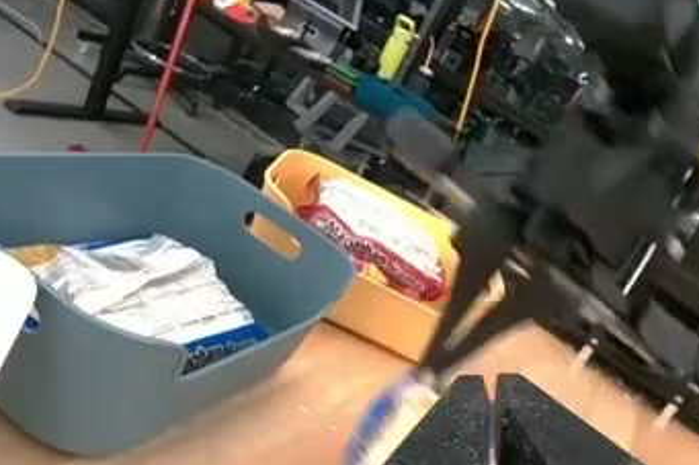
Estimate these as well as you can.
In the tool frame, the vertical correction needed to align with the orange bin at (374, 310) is 13 cm down.
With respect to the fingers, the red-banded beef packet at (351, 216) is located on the left.
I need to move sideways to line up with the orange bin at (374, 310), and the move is 5 cm to the left.
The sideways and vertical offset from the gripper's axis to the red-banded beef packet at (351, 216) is 7 cm to the left and 7 cm down.
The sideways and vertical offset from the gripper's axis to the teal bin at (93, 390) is 15 cm to the left and 8 cm down.
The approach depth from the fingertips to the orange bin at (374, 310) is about 36 cm.
